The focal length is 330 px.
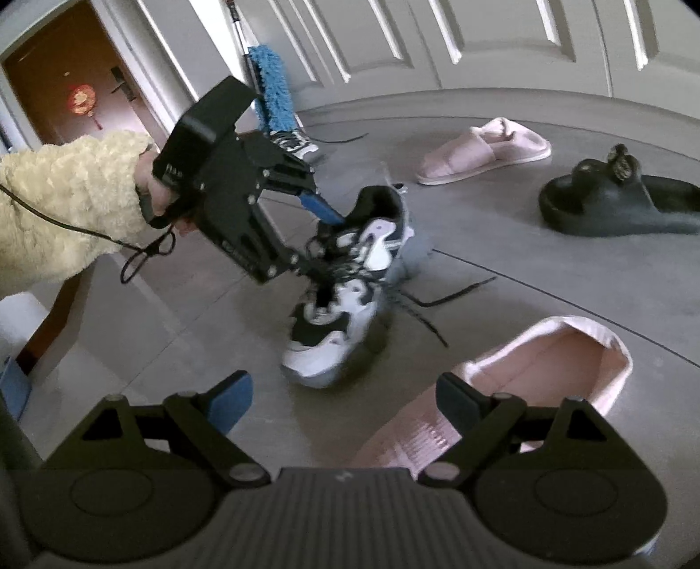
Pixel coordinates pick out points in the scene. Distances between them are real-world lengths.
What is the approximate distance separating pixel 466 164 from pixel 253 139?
0.323 meters

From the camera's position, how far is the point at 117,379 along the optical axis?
1.583ft

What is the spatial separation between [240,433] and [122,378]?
338mm

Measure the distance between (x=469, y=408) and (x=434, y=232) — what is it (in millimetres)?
339

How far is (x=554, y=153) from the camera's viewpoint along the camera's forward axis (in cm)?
44.0

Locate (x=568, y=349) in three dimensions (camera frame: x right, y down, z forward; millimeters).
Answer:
(173, 50, 218)

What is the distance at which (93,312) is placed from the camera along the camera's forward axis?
82.8cm

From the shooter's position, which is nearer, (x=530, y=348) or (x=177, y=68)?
(x=530, y=348)

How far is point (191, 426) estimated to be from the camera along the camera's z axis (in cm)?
6.7

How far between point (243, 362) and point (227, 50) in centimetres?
118.6

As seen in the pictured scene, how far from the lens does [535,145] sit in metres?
0.434

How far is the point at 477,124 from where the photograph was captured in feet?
2.033

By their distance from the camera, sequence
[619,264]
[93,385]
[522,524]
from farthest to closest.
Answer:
[93,385] → [619,264] → [522,524]

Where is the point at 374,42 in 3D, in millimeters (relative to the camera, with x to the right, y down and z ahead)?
(60, -597, 660)

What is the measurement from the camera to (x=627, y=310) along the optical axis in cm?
22.5

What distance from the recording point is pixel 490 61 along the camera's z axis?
19.61 inches

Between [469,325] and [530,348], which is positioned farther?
[469,325]

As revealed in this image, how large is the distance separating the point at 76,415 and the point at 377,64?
1069 mm

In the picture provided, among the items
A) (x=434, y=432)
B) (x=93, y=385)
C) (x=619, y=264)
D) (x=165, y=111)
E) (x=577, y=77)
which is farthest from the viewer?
(x=165, y=111)

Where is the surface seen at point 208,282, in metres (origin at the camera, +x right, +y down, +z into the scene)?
(-0.260, -0.005, 0.572)

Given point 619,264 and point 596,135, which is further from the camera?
point 596,135

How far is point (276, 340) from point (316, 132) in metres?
0.892

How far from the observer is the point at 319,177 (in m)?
0.718
